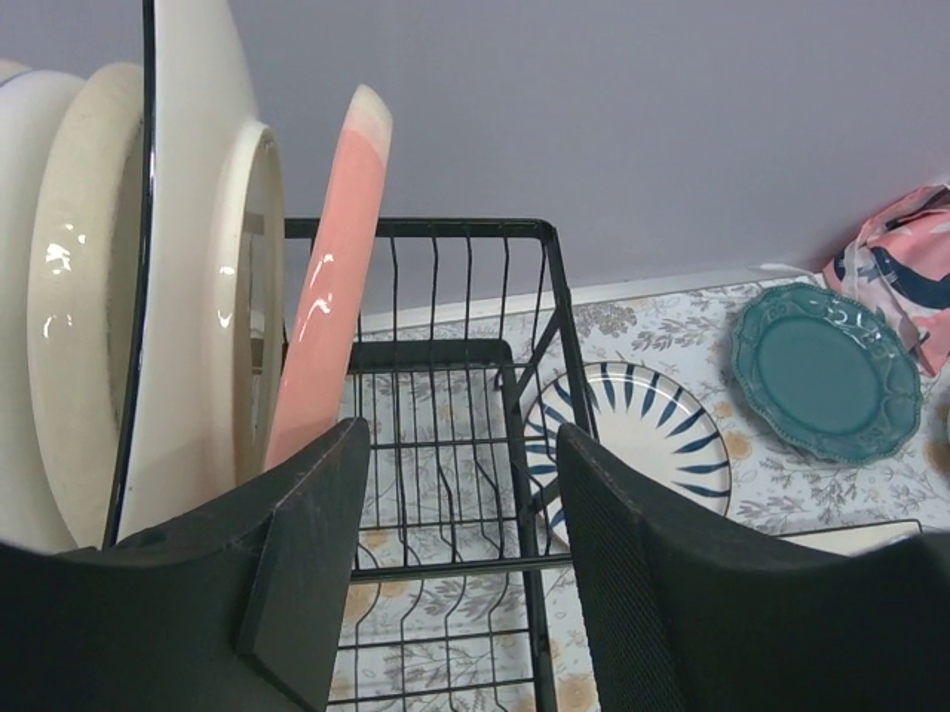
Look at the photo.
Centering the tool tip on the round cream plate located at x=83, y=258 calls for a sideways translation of 10.2 centimetres left.
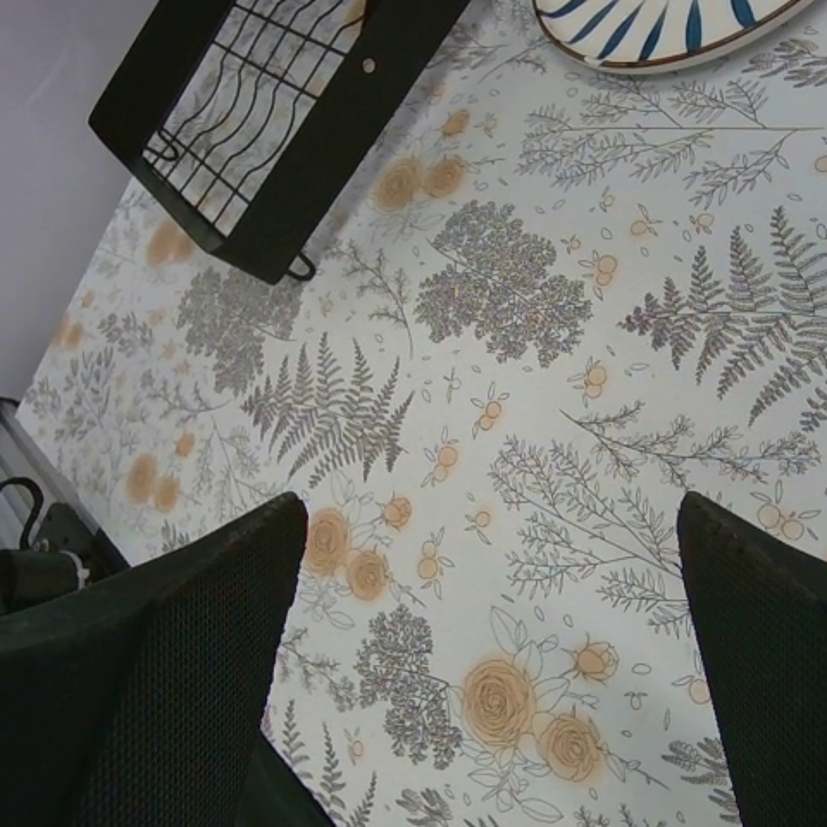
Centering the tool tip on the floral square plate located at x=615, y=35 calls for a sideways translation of 6.7 centimetres right.
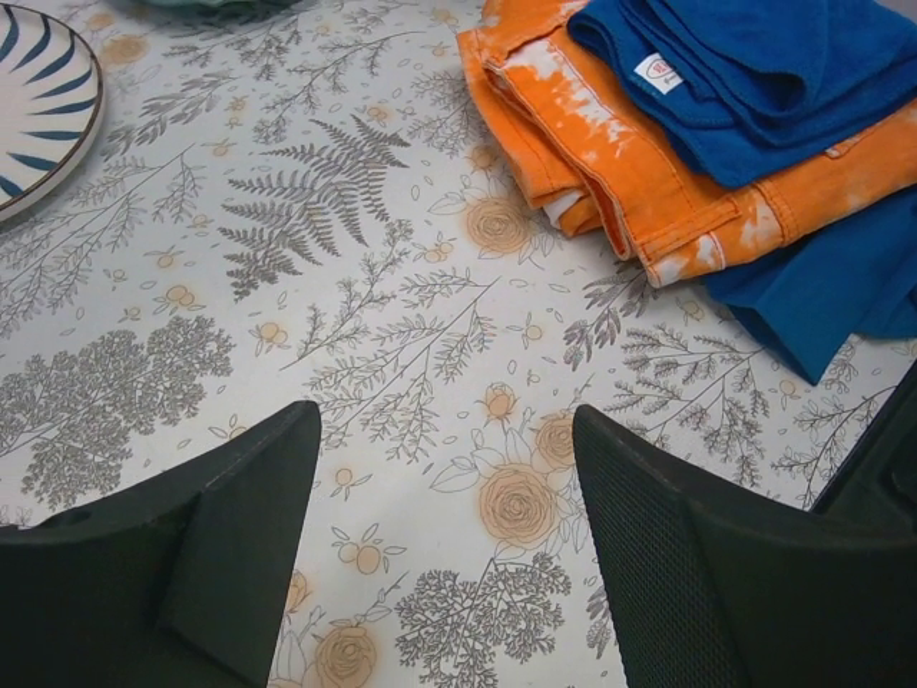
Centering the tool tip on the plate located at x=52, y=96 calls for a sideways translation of 26.0 centimetres left.
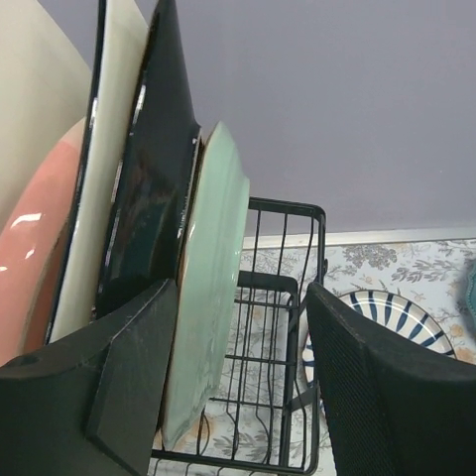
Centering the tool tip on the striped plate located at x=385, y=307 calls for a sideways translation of 19.9 centimetres right.
